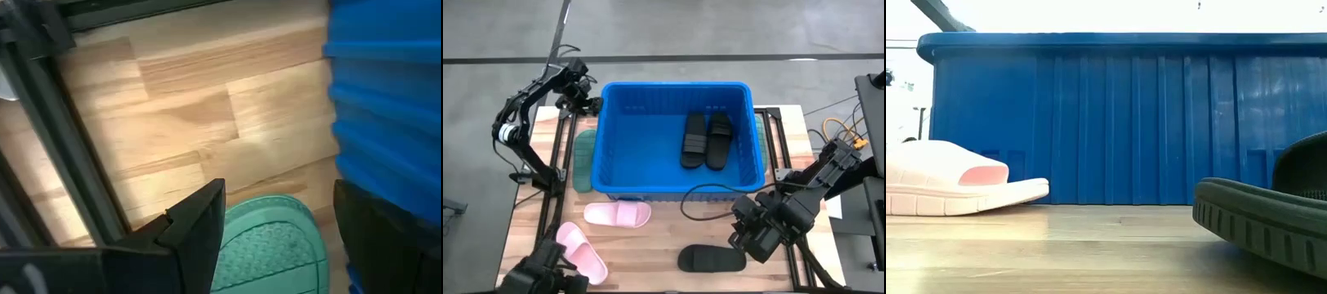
If we only count the gripper's forward direction, how far is the green slide at 270,248 from the fingertips, in meters?
Answer: 0.038
Are you pointing at the green slide at 270,248 closely enough that the miss is under 0.04 metres? Yes or no?
Answer: No.
